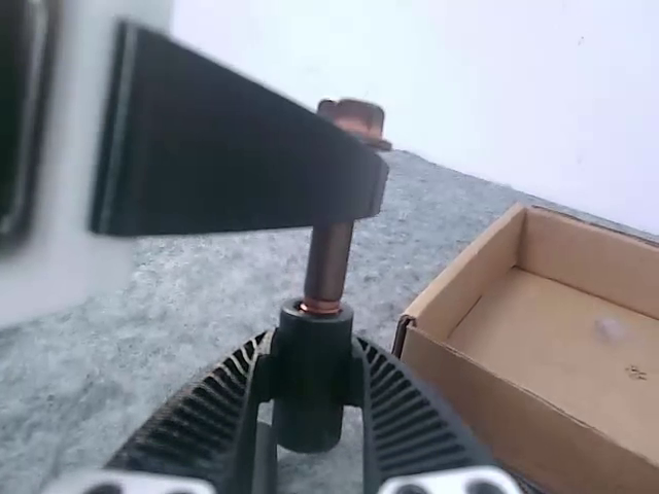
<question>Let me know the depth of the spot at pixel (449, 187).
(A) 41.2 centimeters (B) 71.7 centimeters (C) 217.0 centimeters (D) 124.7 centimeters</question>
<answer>(A)</answer>
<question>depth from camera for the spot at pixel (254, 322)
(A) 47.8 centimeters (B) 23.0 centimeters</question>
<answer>(B)</answer>
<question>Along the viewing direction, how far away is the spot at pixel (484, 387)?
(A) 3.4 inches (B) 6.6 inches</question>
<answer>(B)</answer>
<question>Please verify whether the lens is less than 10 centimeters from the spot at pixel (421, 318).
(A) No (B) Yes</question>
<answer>(A)</answer>
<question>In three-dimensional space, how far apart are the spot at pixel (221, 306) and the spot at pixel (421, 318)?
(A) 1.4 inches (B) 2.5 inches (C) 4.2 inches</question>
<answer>(C)</answer>
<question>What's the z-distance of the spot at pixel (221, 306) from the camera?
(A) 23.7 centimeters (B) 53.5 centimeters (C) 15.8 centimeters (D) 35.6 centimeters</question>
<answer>(A)</answer>
